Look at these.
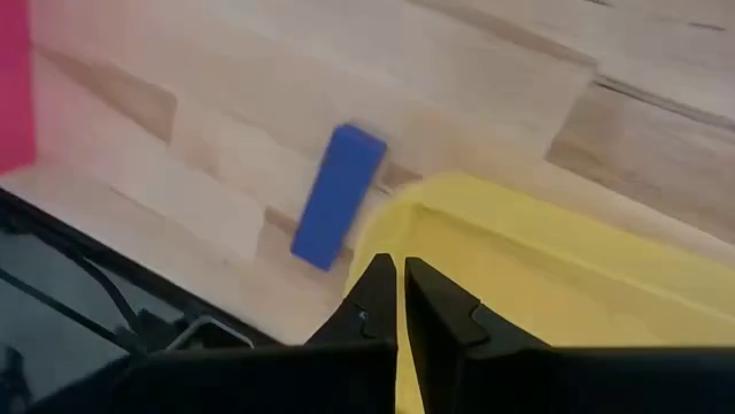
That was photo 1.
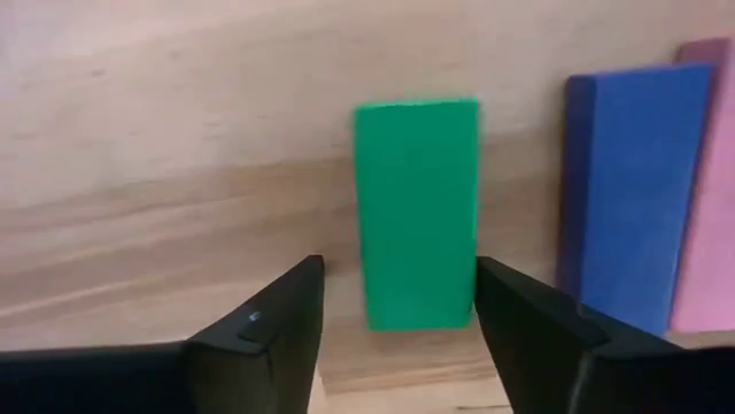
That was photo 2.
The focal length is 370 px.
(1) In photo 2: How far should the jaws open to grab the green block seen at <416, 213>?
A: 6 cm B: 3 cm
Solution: B
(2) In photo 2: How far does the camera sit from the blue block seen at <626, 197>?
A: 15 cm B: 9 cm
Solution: B
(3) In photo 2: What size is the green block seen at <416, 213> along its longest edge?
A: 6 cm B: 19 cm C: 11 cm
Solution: A
